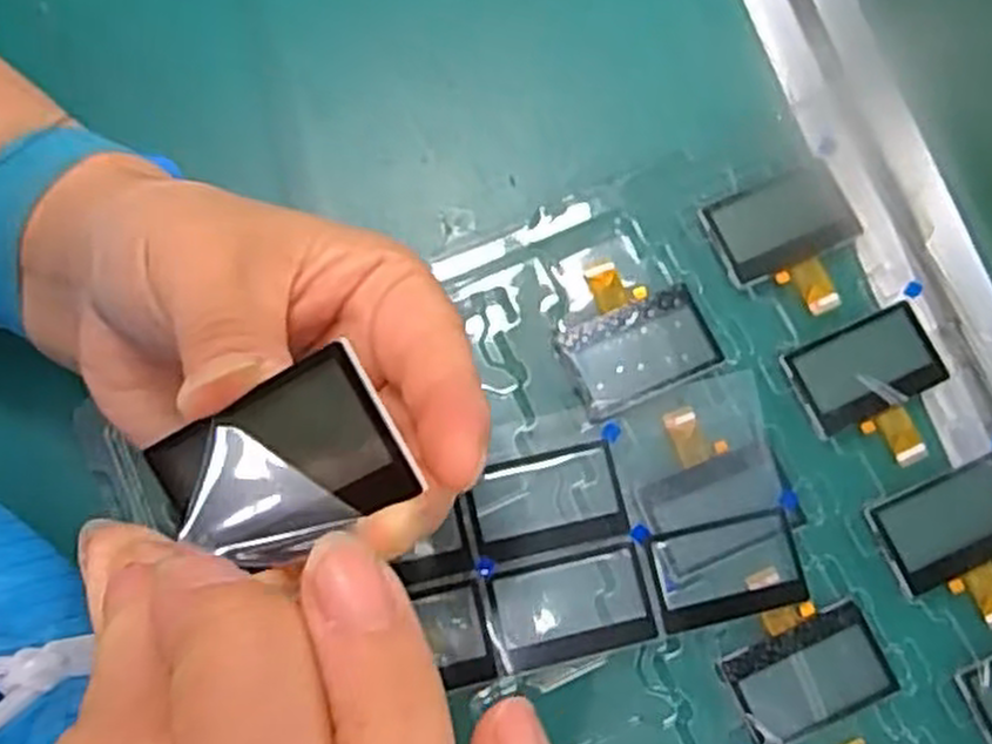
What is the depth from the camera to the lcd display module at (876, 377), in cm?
29.0
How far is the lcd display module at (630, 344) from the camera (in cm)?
29.1
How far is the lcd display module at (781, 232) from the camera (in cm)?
29.9
